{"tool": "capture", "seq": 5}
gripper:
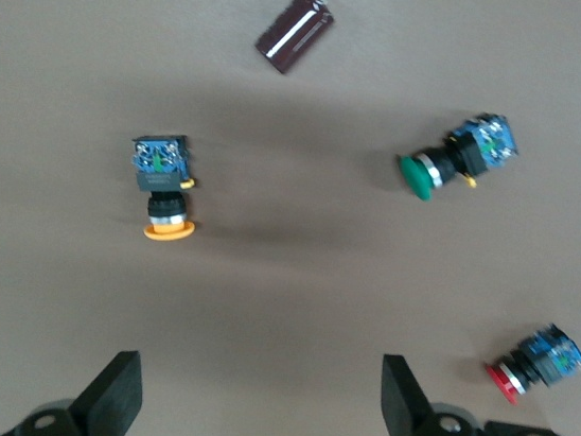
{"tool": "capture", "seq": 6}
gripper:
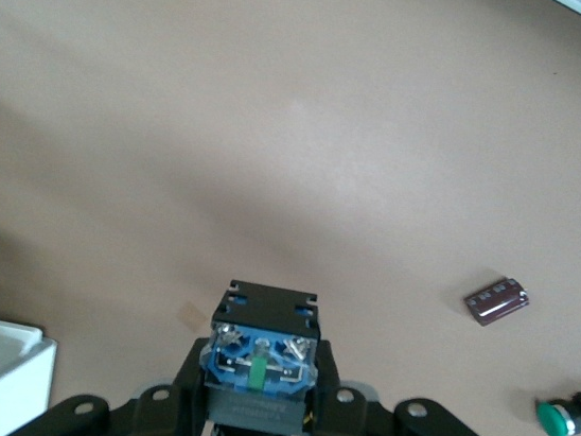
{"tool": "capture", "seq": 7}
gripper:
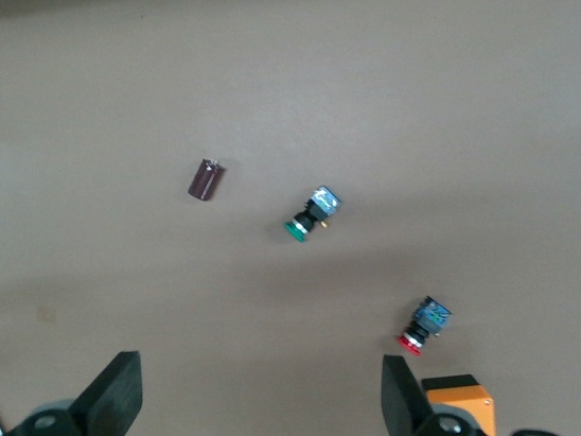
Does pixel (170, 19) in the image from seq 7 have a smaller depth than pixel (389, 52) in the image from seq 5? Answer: no
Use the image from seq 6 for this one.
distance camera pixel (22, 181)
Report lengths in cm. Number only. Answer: 44.0
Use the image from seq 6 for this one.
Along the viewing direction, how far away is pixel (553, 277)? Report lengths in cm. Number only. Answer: 42.4
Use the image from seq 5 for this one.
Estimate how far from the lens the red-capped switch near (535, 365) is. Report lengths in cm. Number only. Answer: 37.1
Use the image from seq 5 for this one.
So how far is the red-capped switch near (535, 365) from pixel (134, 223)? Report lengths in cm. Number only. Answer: 38.1
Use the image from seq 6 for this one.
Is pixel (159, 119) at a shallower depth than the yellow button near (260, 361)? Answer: no
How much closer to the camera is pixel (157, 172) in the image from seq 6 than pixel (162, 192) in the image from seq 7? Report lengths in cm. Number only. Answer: 14.7
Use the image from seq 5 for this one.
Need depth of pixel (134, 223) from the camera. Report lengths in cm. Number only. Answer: 35.0
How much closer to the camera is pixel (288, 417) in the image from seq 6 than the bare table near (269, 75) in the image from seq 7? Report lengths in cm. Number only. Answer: 42.1
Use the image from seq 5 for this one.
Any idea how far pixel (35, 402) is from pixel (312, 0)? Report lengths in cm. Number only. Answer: 45.7
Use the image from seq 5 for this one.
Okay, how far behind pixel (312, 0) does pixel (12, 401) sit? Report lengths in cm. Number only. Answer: 15.2
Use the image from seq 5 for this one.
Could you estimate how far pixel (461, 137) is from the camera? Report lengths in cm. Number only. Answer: 30.3
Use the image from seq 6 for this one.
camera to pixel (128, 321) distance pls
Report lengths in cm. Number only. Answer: 45.1
